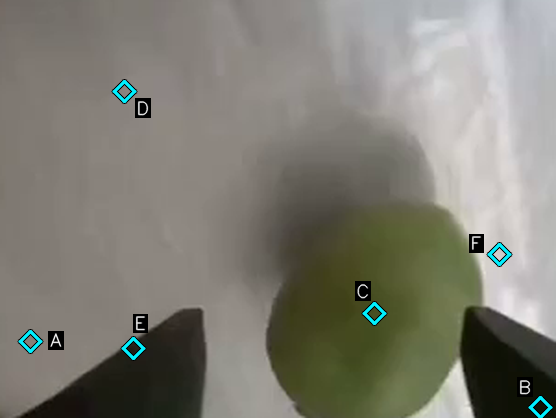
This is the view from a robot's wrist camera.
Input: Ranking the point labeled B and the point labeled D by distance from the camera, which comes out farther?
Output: point labeled D
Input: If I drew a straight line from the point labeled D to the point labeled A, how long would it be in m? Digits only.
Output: 0.092
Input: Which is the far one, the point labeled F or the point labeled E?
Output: point labeled F
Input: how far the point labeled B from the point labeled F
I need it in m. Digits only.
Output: 0.107
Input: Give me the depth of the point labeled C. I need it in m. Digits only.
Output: 0.128
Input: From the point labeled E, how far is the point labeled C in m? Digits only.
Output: 0.059
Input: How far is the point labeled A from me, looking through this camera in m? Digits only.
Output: 0.185
